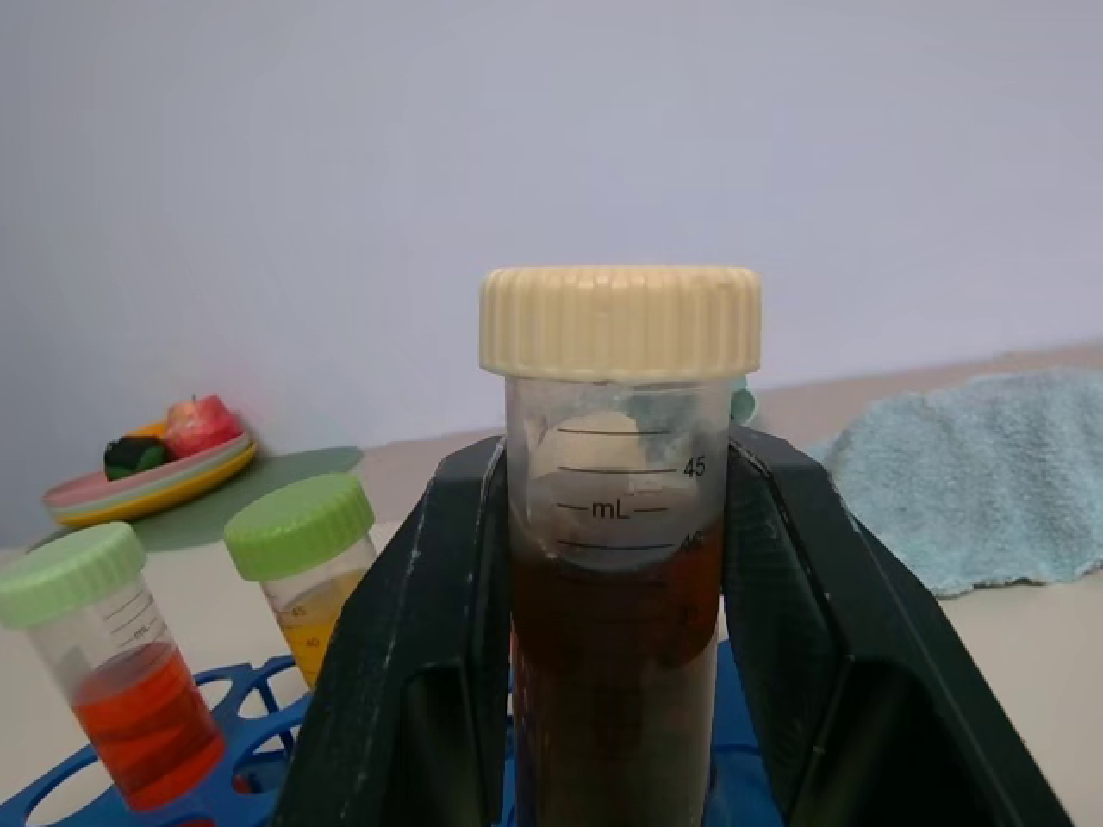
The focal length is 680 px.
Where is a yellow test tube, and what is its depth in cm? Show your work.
Position in the image: (300, 541)
Endpoints: (270, 603), (371, 541)
Span in pixels = sqrt((371 - 270)^2 + (603 - 541)^2) = 119 px
Actual span ≈ 2.8 cm
Distance from the camera = focal length * actual span / span in pixels = 680 * 2.8 / 119 = 16.0 cm
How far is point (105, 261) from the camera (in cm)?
78.3
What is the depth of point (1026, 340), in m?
0.47
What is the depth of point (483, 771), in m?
0.07
